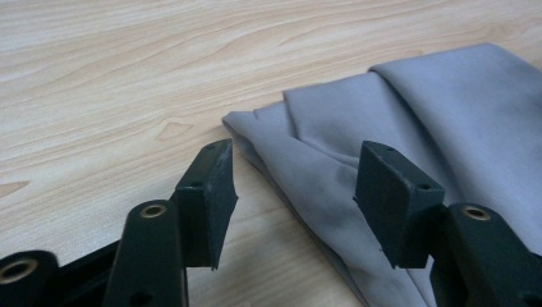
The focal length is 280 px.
What distance separates the spot at pixel (395, 73) from the camera? 6.5 inches
What distance separates the spot at pixel (246, 100) from the camera? 6.9 inches
What distance separates the spot at pixel (416, 92) from the camera? 6.2 inches
What distance separates the spot at pixel (42, 224) from the camera? 4.9 inches
What distance separates the spot at pixel (515, 86) from the camera? 7.5 inches
What distance separates the spot at pixel (240, 155) from the camera? 6.0 inches
